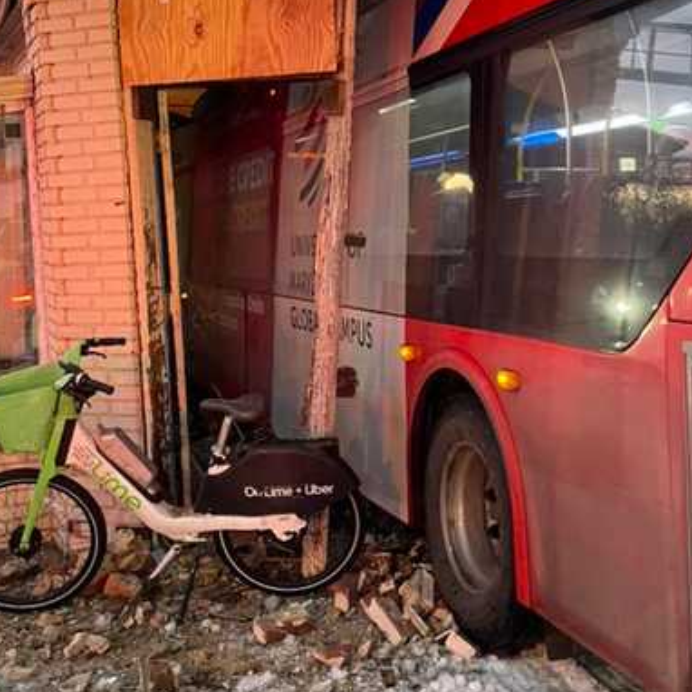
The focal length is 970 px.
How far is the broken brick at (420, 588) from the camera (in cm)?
455.1
